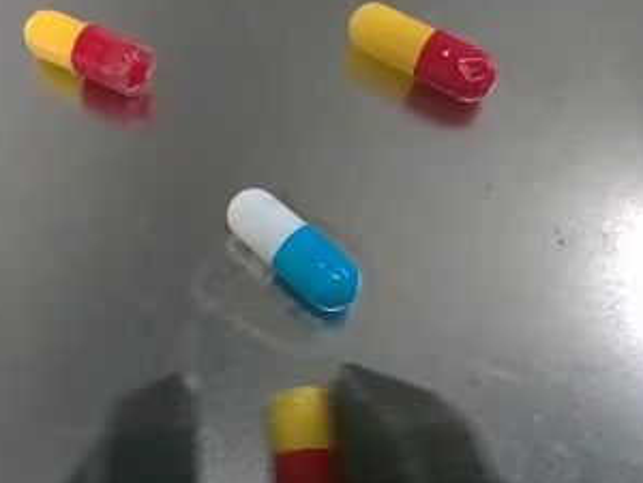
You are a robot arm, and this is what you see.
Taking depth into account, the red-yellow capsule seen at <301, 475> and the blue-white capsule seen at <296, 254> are 2.9 cm apart.
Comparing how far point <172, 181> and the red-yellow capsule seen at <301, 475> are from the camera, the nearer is the red-yellow capsule seen at <301, 475>.
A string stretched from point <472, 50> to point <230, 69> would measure 3.5 cm.
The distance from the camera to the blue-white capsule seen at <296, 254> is 11.0 cm.
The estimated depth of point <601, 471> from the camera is 10.2 cm.
